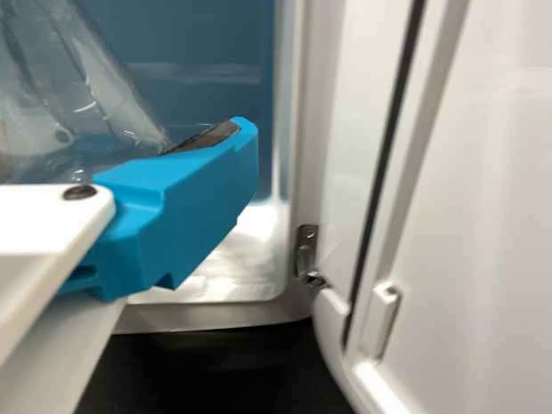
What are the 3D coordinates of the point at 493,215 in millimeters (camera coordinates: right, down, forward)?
(54, 2, 98)

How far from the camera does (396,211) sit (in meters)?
0.123

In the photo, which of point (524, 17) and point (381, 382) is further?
point (381, 382)

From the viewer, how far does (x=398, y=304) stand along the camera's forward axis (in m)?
0.140

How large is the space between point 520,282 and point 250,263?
0.149 metres

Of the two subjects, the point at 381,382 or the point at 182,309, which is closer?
the point at 381,382

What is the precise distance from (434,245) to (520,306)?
2.7 cm

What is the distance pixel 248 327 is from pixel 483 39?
181mm

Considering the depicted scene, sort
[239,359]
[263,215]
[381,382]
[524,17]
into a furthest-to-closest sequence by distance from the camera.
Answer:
[263,215] > [239,359] > [381,382] > [524,17]

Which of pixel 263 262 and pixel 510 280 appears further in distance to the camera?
pixel 263 262

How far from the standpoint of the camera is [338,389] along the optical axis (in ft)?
0.635

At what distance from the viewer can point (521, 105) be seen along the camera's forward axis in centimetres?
8.5

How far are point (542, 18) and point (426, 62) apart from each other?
26 mm

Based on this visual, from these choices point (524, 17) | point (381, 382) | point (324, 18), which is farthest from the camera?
point (381, 382)

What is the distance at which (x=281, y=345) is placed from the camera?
0.213 m

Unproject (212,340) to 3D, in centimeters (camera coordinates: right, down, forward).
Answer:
(-3.5, 7.4, 21.5)

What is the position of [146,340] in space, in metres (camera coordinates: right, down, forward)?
(-0.071, 0.074, 0.215)

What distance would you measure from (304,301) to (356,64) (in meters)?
0.128

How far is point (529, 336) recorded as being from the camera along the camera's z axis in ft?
0.321

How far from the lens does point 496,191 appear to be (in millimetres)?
95

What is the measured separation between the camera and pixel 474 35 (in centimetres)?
9.0

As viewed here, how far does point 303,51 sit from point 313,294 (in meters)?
0.115

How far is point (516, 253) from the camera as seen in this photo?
0.312 feet
